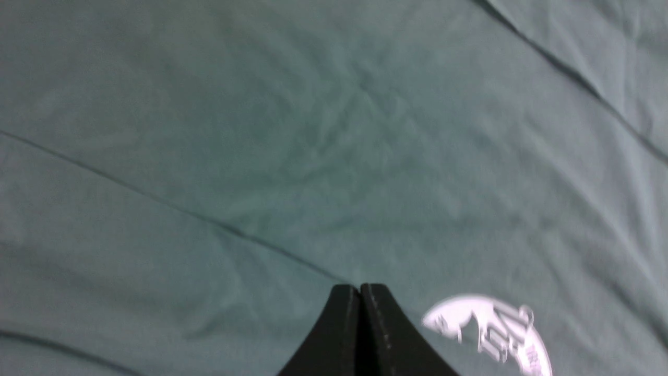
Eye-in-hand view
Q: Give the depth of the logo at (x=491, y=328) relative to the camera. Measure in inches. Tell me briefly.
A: Roughly 11.1 inches.
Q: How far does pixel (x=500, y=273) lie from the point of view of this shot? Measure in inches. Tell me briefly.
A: It's about 11.5 inches away.
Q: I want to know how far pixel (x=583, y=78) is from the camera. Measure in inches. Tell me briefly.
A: About 13.3 inches.
